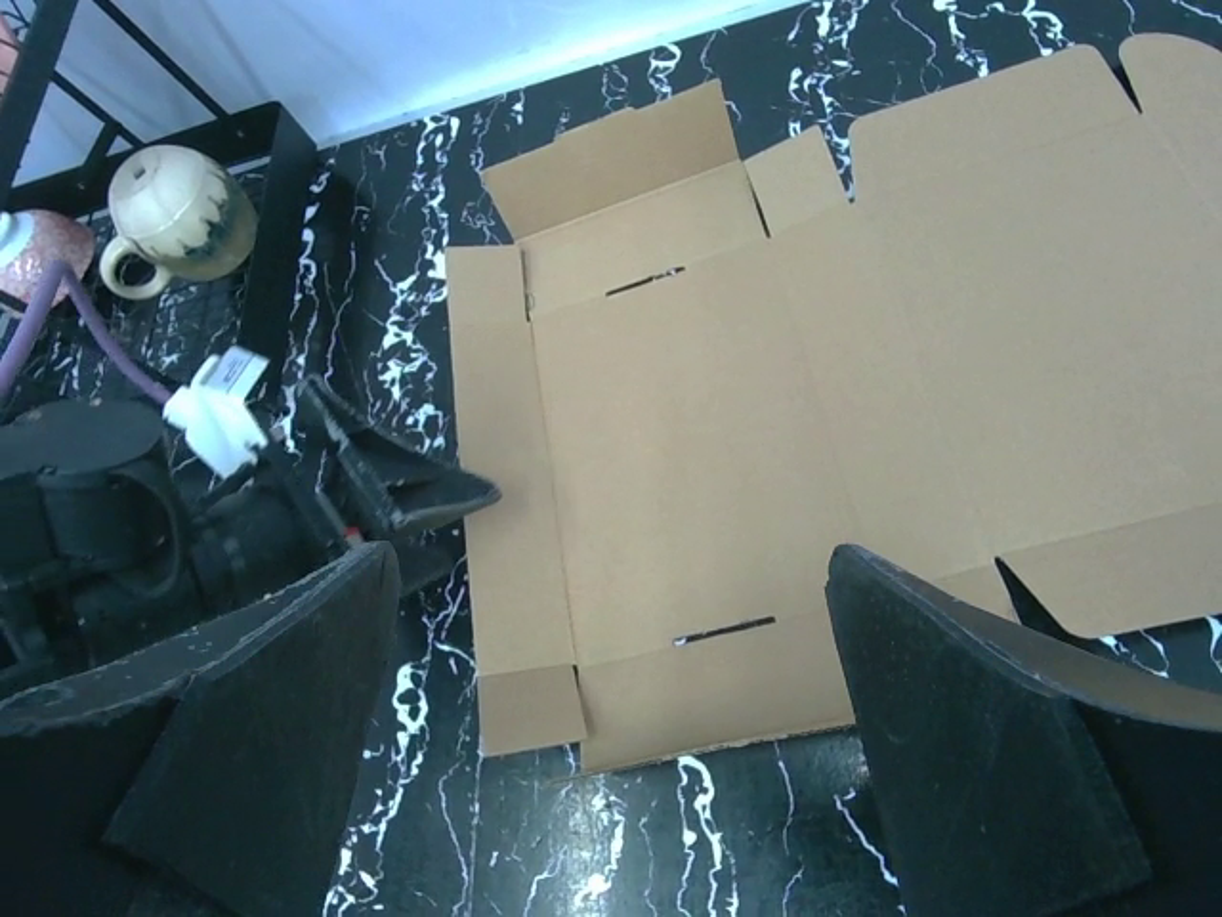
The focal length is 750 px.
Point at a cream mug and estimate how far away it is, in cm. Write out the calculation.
Pixel: (184, 218)
Edge pixels: (174, 275), (190, 150)
Size in the image = sqrt((190 - 174)^2 + (275 - 150)^2) = 126 px
Real size: about 10.2 cm
Distance = focal length * real size / size in the image = 750 * 10.2 / 126 = 60.7 cm
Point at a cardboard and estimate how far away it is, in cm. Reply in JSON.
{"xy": [732, 371], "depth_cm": 48.8}
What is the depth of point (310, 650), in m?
0.11
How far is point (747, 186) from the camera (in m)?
0.54
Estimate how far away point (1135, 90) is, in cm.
47.3
